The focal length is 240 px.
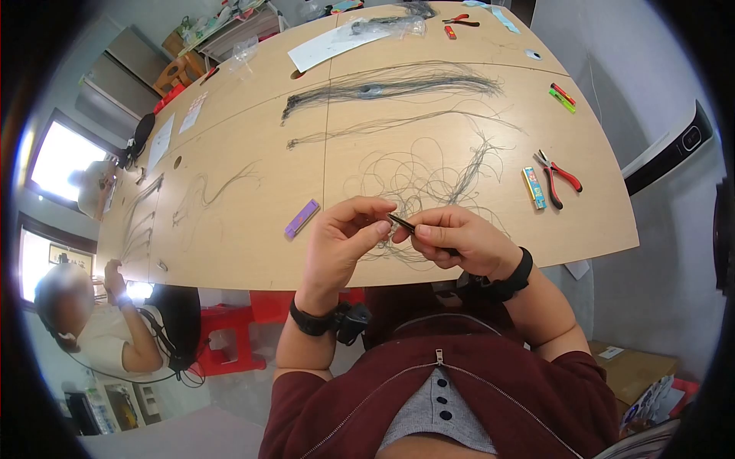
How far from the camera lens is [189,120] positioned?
585 millimetres

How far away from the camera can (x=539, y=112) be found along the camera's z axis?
0.362m

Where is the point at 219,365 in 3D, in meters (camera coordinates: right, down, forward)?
(-0.726, 0.607, 0.799)

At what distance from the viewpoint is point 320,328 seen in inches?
10.72

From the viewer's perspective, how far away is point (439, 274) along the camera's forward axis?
13.66 inches

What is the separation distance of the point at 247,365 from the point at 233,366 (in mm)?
81

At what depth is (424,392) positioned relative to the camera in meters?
0.202

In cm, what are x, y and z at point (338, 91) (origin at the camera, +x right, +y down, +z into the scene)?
(-8.2, -33.0, 45.7)

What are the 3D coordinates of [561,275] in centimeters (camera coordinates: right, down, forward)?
(87.0, 18.0, 82.9)

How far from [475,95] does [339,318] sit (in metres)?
0.491

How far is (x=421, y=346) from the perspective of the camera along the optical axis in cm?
27.9

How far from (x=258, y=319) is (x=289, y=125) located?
1.949 feet

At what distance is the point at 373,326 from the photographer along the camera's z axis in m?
0.556

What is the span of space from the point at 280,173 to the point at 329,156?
0.106 metres

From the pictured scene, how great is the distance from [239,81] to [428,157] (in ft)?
2.287

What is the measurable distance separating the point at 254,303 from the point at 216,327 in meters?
0.429

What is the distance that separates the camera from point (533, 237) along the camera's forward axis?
32.9cm

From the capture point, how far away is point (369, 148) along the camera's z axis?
41.1 centimetres
